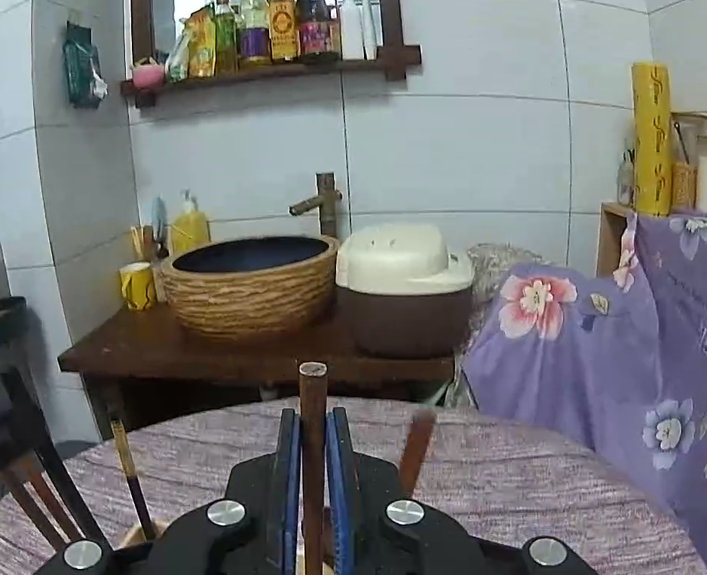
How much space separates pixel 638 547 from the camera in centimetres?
33.1

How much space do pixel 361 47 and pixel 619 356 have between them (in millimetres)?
858

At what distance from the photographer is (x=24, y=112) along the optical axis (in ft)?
2.406

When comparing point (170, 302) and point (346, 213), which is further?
point (346, 213)

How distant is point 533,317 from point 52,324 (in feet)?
3.214

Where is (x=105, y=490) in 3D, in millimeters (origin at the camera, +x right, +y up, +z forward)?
(-286, -239, 449)

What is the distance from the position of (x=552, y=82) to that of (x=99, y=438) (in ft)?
4.768

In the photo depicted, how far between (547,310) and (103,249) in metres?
0.994

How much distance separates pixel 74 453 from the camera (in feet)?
2.893

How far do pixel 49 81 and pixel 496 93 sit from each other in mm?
1056

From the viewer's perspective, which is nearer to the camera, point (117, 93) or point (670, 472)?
point (670, 472)

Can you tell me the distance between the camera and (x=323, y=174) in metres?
1.071

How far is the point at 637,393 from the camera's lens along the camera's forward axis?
748 millimetres

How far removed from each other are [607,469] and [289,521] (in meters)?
0.501

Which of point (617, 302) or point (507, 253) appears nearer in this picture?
point (617, 302)

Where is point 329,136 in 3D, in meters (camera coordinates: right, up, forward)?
(-0.057, 0.382, 1.127)

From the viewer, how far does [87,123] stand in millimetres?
933

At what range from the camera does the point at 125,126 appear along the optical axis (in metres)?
1.112

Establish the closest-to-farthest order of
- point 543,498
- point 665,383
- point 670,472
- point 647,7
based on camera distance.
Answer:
point 543,498
point 670,472
point 665,383
point 647,7

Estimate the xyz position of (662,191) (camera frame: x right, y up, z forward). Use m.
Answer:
(0.725, 0.227, 0.894)

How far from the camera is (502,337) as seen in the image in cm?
75.6

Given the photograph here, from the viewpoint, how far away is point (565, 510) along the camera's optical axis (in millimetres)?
400

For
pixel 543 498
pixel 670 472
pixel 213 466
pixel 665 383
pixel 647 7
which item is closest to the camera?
pixel 543 498
